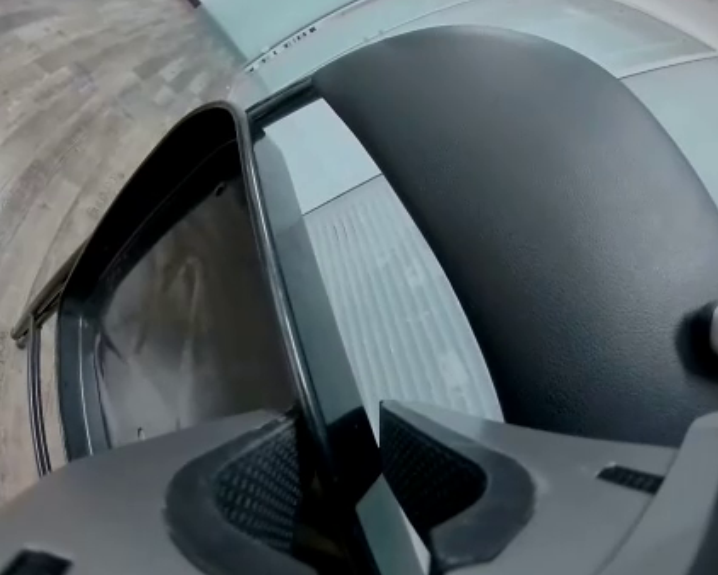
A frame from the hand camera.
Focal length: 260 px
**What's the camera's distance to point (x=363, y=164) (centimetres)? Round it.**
Roughly 68 cm

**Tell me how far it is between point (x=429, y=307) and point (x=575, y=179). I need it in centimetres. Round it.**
Roughly 40 cm

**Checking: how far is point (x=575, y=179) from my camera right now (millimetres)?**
Roughly 104 mm

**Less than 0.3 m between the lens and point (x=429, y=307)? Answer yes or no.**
No

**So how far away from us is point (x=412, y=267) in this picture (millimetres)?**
Roughly 535 mm

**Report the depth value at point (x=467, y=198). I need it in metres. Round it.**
Roughly 0.12 m

